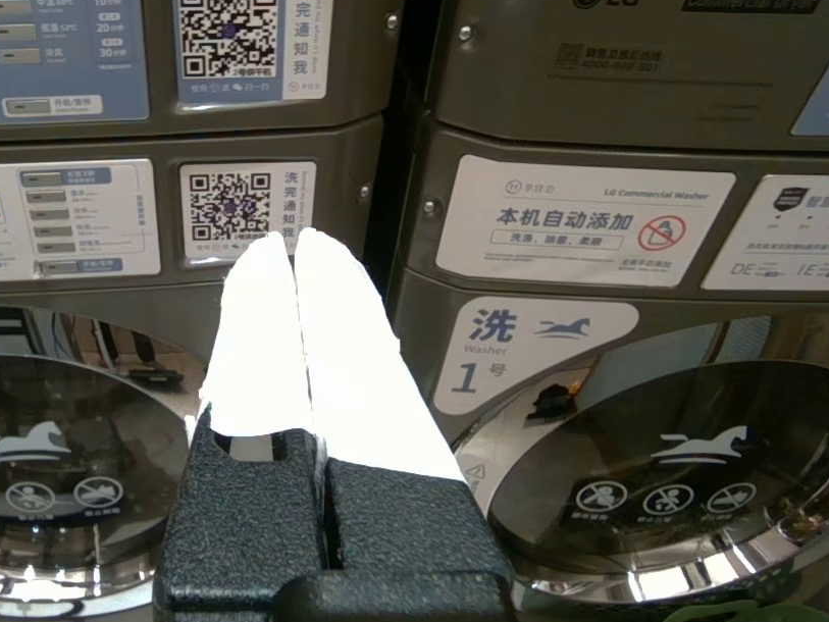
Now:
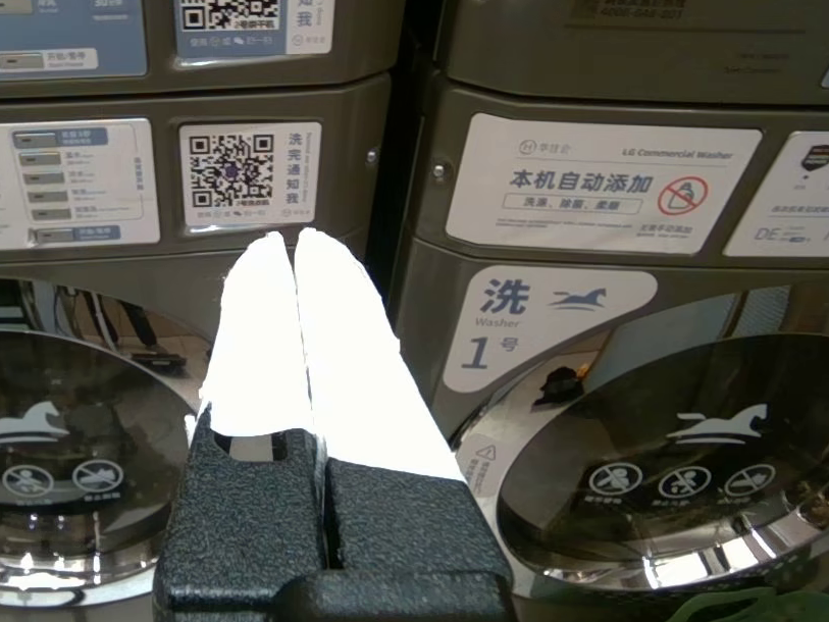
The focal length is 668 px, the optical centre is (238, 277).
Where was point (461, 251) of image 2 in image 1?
[451, 282]
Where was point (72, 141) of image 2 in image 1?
[77, 180]
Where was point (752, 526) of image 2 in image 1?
[732, 542]
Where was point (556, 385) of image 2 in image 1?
[548, 401]
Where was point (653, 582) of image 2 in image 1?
[637, 595]
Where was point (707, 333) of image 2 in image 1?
[690, 360]
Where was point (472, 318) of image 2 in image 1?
[462, 345]
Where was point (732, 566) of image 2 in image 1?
[713, 580]
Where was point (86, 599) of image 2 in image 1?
[85, 609]
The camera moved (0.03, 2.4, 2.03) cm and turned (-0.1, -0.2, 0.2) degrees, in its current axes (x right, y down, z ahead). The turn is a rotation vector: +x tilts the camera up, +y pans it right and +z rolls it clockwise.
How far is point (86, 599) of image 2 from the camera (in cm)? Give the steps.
Match in image 1: (85, 609)
Lens distortion: small
Without the rotation = (85, 609) rotated by (0.1, 0.2, -0.2) degrees = (89, 608)
Disparity in y = 608 − 599 = 9 px, too small to triangulate
Depth ≈ 85.1 cm
